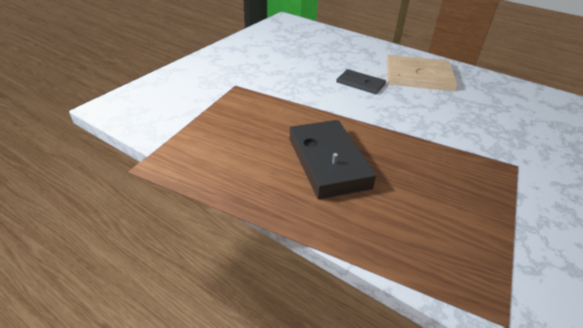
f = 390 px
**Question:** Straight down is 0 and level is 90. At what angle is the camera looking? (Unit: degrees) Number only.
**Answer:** 49

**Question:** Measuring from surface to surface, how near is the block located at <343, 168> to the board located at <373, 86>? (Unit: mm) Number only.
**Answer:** 163

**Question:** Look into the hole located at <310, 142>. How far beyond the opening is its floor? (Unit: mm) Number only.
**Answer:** 7

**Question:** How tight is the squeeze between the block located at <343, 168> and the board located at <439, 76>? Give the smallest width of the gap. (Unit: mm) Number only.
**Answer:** 219

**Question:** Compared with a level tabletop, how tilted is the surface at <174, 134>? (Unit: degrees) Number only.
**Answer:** 3

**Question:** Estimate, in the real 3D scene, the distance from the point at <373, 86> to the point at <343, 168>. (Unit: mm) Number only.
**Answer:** 297

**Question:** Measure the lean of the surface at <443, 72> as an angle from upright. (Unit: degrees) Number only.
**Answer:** 90

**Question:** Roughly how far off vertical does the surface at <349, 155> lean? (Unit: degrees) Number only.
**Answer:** 90

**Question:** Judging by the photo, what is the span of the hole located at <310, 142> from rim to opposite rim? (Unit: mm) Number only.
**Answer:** 24

